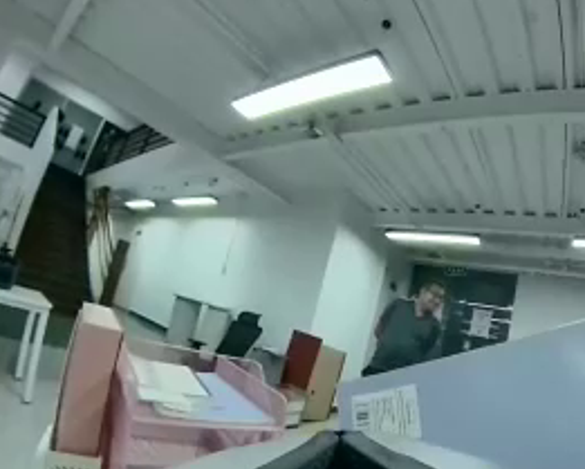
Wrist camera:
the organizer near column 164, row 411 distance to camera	0.4 m.
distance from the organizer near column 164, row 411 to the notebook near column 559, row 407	0.5 m.
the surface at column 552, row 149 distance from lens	2.2 m.
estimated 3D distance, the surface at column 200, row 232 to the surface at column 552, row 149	5.0 m.
